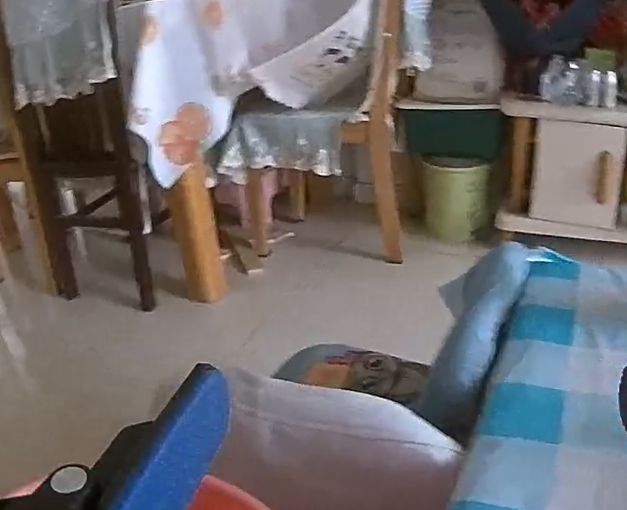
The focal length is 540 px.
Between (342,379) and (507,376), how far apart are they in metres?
0.32

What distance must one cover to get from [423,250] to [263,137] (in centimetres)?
57.1

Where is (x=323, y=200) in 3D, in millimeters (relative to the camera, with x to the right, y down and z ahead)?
(34, -201, 1983)

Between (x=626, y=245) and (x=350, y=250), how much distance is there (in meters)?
0.81

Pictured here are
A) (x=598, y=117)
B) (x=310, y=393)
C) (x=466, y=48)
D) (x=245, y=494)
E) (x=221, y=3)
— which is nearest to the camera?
(x=245, y=494)

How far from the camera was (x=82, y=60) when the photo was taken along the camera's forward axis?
3.391 feet

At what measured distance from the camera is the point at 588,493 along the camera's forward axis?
0.840ft

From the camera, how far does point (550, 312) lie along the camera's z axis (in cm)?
42.9

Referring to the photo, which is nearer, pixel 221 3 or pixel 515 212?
pixel 221 3

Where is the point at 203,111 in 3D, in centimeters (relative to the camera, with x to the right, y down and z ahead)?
(-26.4, -32.6, 120.2)

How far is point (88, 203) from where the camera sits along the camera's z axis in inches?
64.57

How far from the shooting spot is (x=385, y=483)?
32.0 centimetres

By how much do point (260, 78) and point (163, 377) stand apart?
69.5cm

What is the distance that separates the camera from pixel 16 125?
49.43 inches

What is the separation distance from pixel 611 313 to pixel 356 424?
0.25 meters

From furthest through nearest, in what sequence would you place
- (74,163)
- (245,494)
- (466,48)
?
1. (466,48)
2. (74,163)
3. (245,494)

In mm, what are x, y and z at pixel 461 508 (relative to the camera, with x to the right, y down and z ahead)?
(77, 144, 268)

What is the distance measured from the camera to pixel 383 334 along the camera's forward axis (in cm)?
121.1

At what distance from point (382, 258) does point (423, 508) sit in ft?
4.09

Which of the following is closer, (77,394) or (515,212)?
(77,394)

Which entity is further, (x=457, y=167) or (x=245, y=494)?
(x=457, y=167)

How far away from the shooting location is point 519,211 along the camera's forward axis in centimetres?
142.8

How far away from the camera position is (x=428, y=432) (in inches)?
12.74
